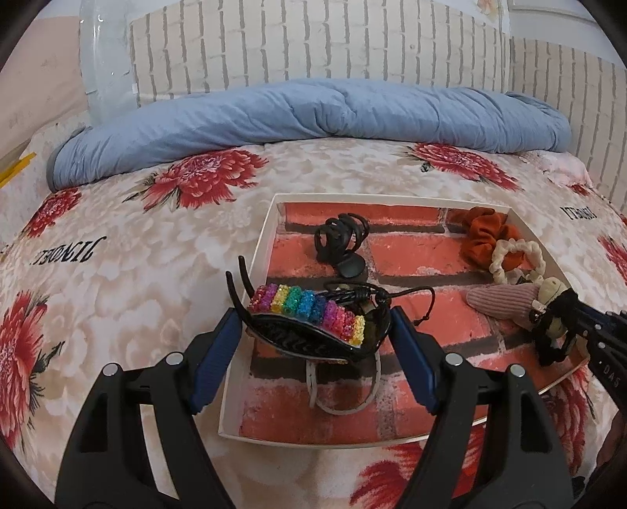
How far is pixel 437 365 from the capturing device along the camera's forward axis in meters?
0.067

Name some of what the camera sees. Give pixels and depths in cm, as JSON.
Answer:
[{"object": "shallow brick-lined tray", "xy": [270, 219], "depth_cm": 24.0}]

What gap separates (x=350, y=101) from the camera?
0.512 meters

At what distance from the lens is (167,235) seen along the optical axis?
26.7 centimetres

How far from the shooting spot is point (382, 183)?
0.353 m

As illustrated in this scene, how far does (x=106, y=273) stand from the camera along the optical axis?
0.215m

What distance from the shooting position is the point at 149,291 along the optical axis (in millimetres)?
197

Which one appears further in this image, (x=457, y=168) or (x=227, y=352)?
(x=457, y=168)

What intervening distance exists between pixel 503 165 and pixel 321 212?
605mm

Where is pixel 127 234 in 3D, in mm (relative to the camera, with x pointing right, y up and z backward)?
(-270, 22, -275)

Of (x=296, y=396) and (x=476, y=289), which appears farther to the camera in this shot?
(x=476, y=289)

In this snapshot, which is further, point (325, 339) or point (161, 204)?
point (161, 204)

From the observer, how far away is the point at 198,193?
352 mm

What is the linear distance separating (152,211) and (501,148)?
3.034 feet

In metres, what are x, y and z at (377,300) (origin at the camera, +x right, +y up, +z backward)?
(0.037, -0.029, -0.132)

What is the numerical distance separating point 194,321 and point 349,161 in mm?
380

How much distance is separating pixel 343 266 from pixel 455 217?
0.175 m

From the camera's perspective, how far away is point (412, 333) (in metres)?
0.086
